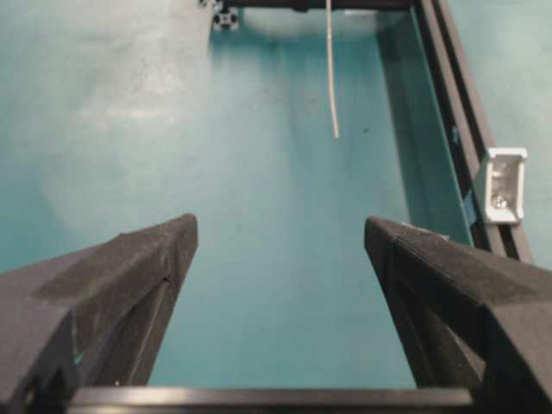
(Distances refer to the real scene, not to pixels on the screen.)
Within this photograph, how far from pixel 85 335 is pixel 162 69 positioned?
0.353 m

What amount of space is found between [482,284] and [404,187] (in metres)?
0.247

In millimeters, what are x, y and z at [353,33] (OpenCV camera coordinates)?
(70, -138, 444)

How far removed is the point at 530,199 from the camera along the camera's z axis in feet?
1.099

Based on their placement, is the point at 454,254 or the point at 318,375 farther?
the point at 318,375

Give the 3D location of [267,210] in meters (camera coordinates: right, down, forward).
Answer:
(0.001, 0.004, 0.331)

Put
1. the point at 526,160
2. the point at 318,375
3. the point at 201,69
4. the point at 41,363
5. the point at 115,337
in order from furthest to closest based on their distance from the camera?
the point at 201,69, the point at 526,160, the point at 318,375, the point at 115,337, the point at 41,363

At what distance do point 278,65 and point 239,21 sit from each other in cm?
6.6

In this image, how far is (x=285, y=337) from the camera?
279 millimetres

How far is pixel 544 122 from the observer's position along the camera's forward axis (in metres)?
0.378

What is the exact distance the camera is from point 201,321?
0.936ft

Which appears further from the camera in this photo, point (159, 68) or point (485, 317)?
point (159, 68)

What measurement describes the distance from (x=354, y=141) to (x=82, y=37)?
0.240 metres

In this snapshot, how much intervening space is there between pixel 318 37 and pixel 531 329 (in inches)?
15.12

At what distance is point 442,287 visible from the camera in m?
0.110

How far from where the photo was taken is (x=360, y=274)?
0.302 m

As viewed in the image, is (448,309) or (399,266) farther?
(399,266)

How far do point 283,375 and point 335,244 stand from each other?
0.083m

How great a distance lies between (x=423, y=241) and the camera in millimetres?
131

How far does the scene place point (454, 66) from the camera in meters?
0.365

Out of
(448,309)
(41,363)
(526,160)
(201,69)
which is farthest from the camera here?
(201,69)

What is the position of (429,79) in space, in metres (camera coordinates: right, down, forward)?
(0.121, -0.092, 0.406)

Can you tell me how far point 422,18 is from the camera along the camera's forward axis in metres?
0.414
